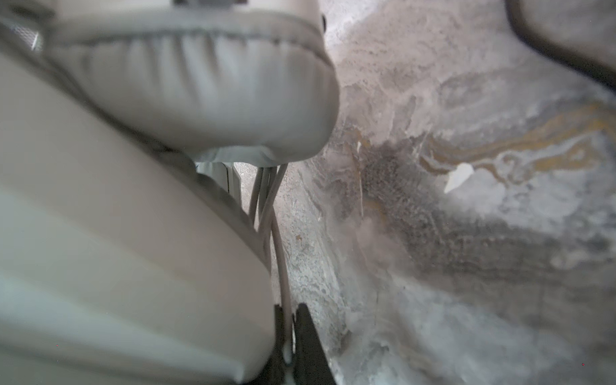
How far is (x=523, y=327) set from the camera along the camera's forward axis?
7.5 centimetres

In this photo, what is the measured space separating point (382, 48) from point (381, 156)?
0.073 m

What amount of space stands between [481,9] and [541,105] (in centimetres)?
5.4

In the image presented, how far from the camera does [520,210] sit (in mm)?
81

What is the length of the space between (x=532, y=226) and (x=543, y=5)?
0.075 m

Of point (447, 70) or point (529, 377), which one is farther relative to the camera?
point (447, 70)

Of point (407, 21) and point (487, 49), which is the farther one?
point (407, 21)

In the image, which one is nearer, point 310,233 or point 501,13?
point 501,13

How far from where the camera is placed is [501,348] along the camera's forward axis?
77mm

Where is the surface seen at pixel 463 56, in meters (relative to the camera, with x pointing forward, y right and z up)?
(0.108, 0.070, 0.058)

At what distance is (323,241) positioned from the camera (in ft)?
0.506

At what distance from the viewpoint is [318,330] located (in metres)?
0.140

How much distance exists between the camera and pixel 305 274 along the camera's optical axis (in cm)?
16.1

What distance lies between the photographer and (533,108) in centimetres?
8.5

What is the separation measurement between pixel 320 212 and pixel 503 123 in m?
0.104

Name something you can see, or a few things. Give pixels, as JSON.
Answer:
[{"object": "ear cushion", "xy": [190, 85]}, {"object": "white cable", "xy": [279, 249]}]

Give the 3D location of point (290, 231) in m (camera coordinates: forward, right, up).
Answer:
(0.191, -0.016, -0.030)

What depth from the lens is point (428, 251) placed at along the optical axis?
0.332 feet
